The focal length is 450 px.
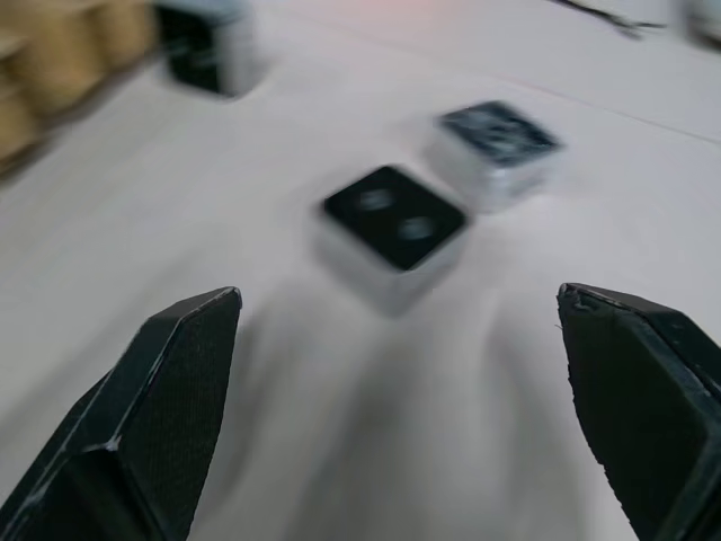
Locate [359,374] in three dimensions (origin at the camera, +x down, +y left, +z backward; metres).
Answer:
(0.030, -0.002, -0.130)

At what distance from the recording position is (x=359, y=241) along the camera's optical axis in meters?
0.139

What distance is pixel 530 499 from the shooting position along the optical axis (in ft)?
0.350

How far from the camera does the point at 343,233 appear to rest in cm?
14.1

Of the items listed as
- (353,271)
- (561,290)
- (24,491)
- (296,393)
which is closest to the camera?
(24,491)

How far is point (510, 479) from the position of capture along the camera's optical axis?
0.364 ft

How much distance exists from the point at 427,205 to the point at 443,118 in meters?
0.056

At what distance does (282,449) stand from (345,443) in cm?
1.6

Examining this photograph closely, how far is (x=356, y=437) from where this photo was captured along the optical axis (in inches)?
4.60

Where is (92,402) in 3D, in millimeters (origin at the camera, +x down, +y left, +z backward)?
(19, 36, -62)

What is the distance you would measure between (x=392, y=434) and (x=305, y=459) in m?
0.024

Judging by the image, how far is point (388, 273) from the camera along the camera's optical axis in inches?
5.32

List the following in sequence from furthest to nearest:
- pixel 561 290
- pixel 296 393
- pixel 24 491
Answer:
pixel 296 393, pixel 561 290, pixel 24 491

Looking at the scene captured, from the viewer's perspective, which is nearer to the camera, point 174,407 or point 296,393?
point 174,407

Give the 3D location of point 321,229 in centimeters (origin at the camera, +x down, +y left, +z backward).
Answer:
(-1.3, 1.1, -14.9)

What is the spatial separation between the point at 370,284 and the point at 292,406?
48 millimetres

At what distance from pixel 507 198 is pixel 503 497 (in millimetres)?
120

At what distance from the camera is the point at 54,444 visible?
0.058 meters

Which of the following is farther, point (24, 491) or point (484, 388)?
point (484, 388)

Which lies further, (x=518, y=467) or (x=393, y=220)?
(x=393, y=220)

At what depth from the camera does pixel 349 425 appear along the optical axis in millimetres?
119

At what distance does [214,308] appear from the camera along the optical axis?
8.6 centimetres

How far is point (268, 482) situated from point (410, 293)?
0.237ft
